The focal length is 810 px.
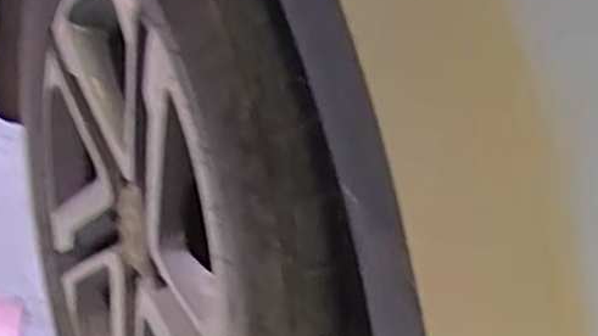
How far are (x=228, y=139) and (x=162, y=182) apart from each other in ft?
0.490

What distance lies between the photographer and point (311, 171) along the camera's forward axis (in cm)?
43.1

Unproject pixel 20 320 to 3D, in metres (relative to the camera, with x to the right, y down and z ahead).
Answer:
(-0.346, 0.190, 0.996)

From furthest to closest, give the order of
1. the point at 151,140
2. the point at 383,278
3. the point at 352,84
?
the point at 151,140 > the point at 383,278 > the point at 352,84

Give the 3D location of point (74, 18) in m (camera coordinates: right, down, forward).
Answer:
(-0.190, -0.126, 0.680)

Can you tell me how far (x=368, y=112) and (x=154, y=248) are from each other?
38.0 cm

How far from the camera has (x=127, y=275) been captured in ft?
2.386

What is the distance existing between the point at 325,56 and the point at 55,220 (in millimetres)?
607

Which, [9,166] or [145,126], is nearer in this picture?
[145,126]

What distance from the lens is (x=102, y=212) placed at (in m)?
0.754

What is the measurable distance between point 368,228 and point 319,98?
5.7cm

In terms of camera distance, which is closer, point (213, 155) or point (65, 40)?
point (213, 155)

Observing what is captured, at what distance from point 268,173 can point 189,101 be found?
8.5 centimetres

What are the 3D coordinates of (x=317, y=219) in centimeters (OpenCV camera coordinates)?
(1.0, 2.8, 43.9)

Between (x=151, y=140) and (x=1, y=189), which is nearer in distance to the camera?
(x=151, y=140)

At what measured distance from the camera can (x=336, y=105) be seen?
31.6cm

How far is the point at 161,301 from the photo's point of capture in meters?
0.663

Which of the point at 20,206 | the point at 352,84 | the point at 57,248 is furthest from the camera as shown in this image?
the point at 20,206

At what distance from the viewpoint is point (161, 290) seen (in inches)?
25.88

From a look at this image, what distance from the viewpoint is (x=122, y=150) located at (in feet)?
2.193

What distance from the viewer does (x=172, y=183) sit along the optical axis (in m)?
0.592

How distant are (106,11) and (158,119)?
11.4cm

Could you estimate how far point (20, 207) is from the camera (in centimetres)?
116.1
